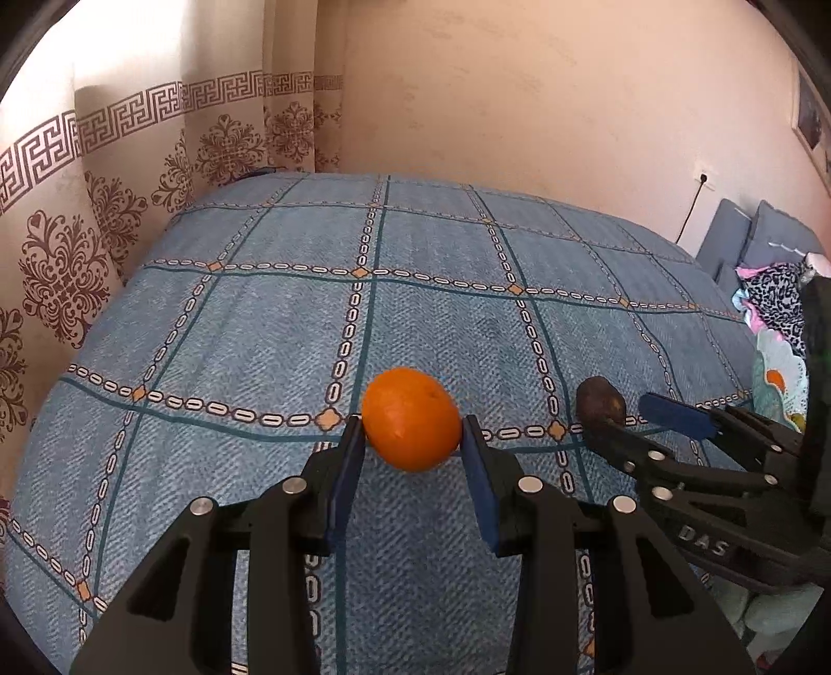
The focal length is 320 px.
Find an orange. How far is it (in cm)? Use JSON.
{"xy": [411, 418], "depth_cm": 10.6}
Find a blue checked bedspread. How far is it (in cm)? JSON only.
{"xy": [232, 359], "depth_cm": 16.9}
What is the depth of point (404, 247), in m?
0.272
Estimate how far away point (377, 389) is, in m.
0.117
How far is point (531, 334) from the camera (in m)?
0.219
